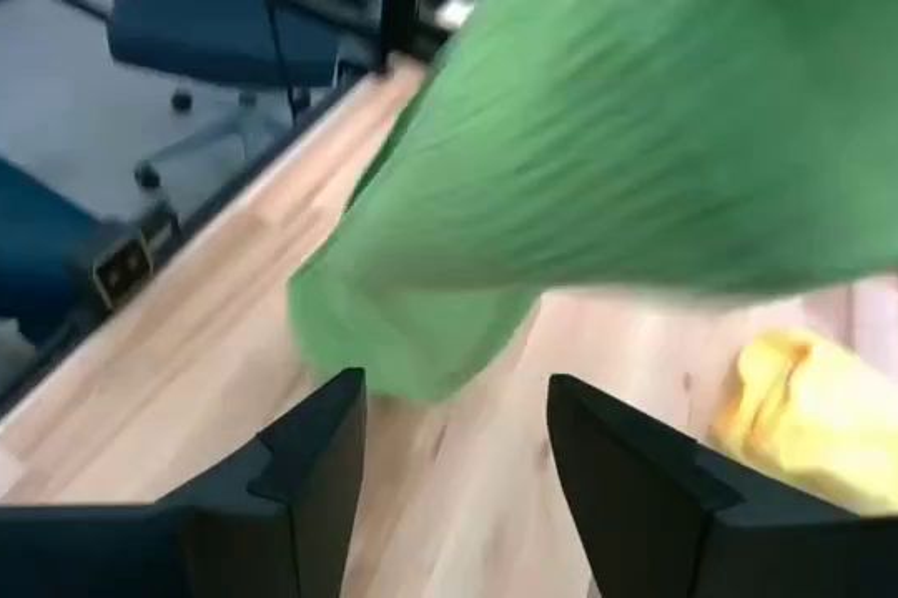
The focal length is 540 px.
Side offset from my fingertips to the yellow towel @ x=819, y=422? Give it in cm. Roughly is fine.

Should be 29 cm right.

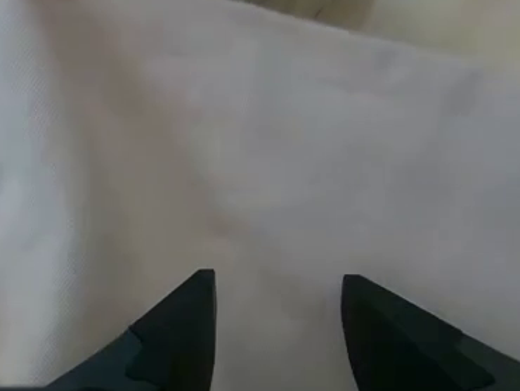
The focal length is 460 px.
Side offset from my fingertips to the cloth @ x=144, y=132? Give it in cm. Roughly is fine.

Should be 4 cm left.

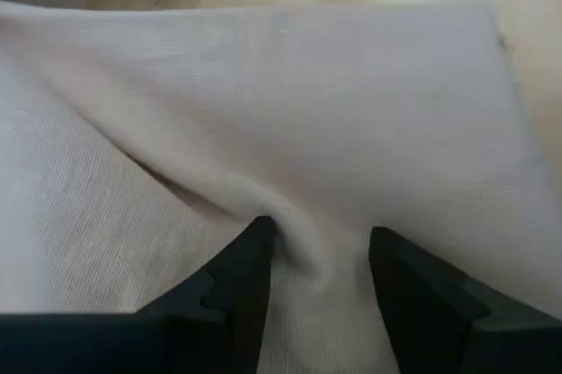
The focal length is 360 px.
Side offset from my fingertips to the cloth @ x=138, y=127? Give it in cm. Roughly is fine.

Should be 6 cm left.

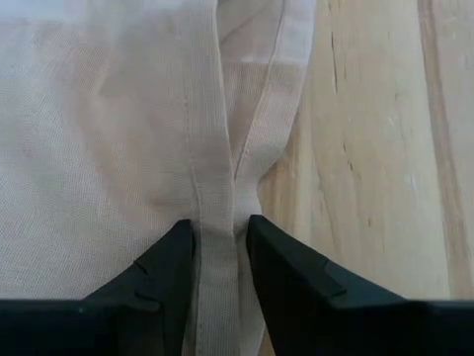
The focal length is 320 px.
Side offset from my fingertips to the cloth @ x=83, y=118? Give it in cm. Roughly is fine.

Should be 5 cm left.

